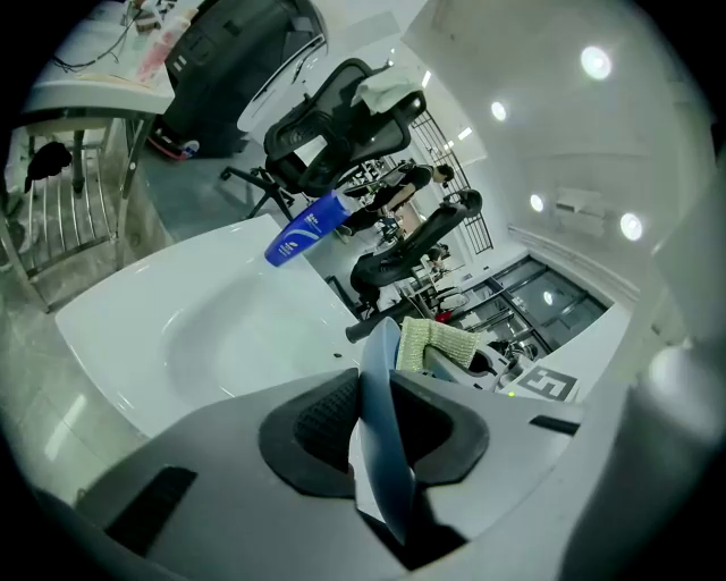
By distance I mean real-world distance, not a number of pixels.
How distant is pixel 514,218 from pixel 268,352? About 747.6 centimeters
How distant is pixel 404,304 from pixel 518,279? About 639.9 centimeters
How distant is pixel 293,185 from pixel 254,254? About 75.7 centimeters
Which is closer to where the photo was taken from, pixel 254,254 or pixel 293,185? Pixel 254,254
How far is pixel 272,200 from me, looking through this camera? About 119.7 centimeters
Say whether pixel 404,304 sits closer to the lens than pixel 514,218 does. Yes
